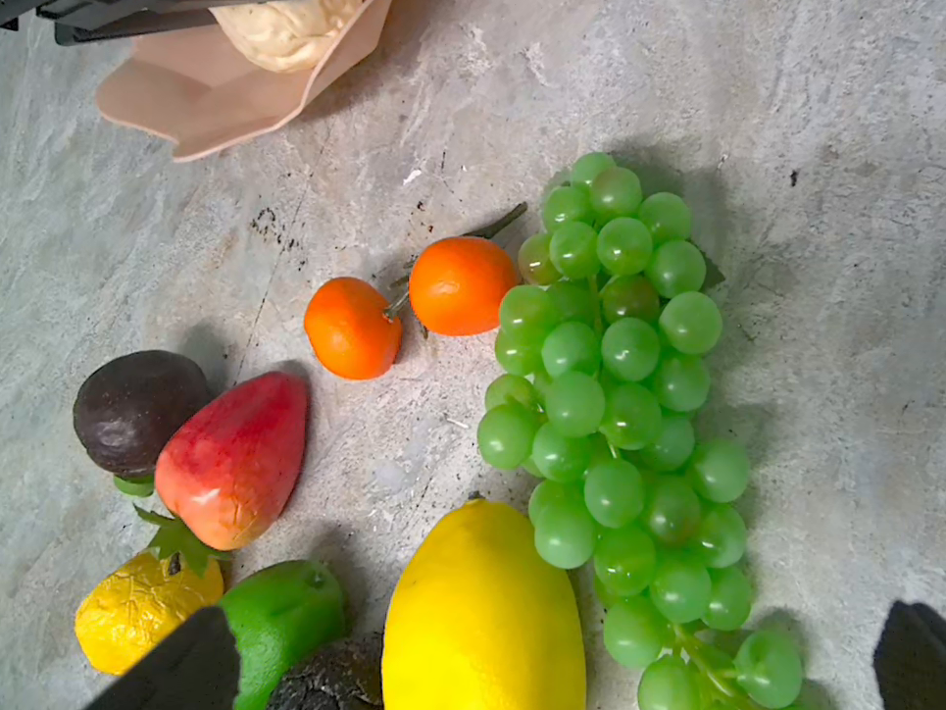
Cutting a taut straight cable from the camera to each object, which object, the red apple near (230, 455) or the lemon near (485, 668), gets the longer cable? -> the red apple
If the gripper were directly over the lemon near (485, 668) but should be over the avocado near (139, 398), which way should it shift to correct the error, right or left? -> left
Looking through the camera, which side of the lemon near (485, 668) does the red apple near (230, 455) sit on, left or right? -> left
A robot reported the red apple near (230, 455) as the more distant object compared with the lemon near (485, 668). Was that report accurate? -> yes
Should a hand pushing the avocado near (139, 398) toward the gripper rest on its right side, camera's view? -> no
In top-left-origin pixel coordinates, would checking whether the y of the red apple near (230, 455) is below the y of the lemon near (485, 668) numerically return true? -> yes
